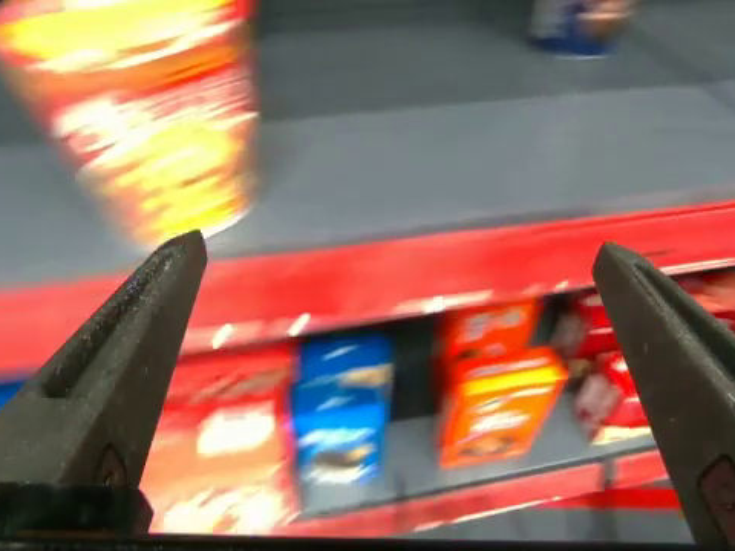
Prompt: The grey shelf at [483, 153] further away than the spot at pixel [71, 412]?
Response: yes

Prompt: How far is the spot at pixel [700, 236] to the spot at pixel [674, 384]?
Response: ~10.0 inches

